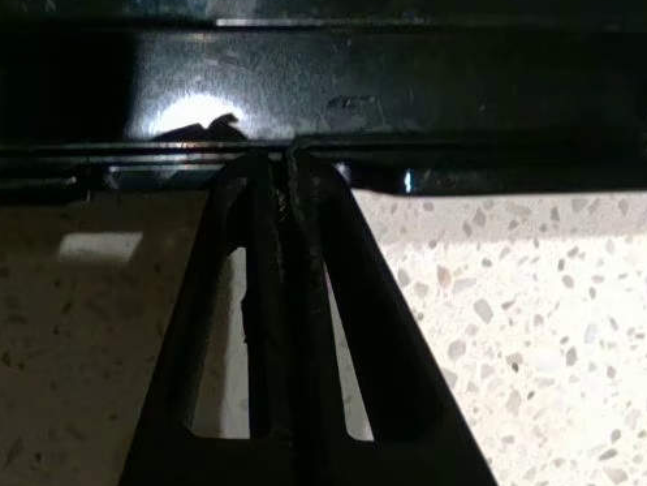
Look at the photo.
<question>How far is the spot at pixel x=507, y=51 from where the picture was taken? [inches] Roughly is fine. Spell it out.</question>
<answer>six inches</answer>
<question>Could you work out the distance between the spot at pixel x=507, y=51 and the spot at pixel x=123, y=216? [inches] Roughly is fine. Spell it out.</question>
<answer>three inches</answer>
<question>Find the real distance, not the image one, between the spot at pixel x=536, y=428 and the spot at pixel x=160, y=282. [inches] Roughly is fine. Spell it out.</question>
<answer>four inches</answer>
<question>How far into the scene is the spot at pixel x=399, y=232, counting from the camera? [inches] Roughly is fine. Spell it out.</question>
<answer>seven inches</answer>
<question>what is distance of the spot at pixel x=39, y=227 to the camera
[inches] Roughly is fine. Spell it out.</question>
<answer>six inches</answer>
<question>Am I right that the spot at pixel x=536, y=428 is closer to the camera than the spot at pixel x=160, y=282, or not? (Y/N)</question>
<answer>N</answer>
